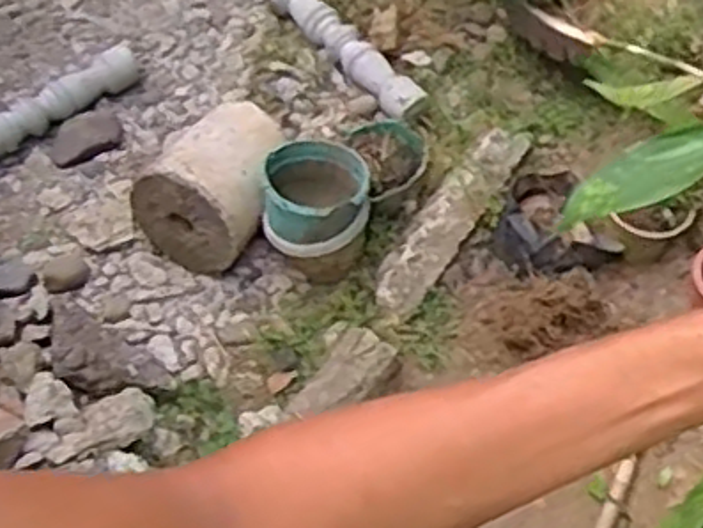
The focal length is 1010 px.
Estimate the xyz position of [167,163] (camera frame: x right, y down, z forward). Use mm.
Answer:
(-285, -155, 1553)

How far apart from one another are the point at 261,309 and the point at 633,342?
4.140 ft

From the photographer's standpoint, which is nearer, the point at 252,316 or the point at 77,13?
the point at 252,316

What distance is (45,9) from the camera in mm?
1920

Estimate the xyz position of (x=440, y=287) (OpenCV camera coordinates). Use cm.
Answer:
(14.8, 4.0, 169.1)

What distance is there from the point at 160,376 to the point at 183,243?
229mm

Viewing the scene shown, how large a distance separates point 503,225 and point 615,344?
50.54 inches

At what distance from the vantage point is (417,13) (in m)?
2.122

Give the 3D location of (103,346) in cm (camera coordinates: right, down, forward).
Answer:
(-38.8, 12.9, 156.4)

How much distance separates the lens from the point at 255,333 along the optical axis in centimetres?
163.0

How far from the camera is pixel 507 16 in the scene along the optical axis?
209.3 cm

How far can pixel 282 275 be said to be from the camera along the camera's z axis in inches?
67.29

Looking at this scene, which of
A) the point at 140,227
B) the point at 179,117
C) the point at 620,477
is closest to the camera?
the point at 620,477

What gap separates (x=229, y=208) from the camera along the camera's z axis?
60.94 inches

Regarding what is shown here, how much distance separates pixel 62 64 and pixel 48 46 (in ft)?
0.204

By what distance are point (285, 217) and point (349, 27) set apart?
23.44 inches

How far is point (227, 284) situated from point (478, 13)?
0.837m

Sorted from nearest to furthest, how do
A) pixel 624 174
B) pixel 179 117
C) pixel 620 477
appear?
pixel 624 174 < pixel 620 477 < pixel 179 117

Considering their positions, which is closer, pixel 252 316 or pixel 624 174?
pixel 624 174

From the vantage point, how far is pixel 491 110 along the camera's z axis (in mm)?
1983

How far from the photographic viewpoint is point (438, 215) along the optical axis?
1.695m

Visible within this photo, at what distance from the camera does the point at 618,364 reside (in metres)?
0.414

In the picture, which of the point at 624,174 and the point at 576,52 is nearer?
the point at 624,174
